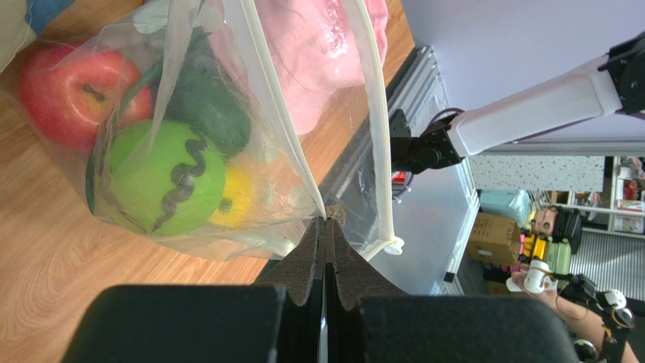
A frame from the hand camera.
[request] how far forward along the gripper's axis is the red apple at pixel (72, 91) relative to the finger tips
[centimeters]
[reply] 9.2 centimeters
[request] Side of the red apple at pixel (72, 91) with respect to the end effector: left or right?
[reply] left
